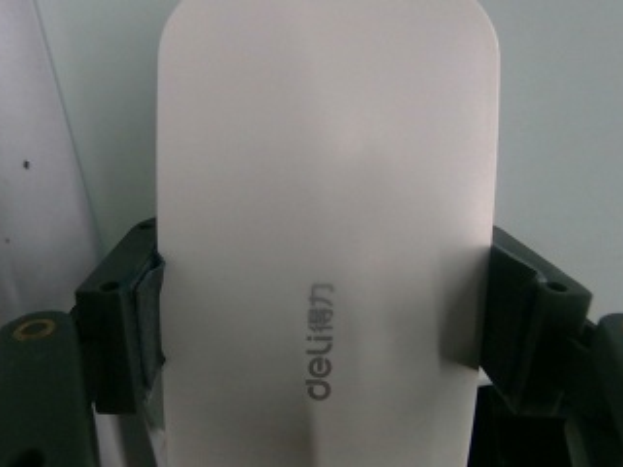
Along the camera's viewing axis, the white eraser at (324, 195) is 3.2 inches out.
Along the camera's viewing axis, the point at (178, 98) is 3.0 inches out.
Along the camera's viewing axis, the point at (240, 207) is 3.1 inches out.
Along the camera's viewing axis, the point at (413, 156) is 3.2 inches out.
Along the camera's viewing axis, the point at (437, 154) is 3.2 inches out.
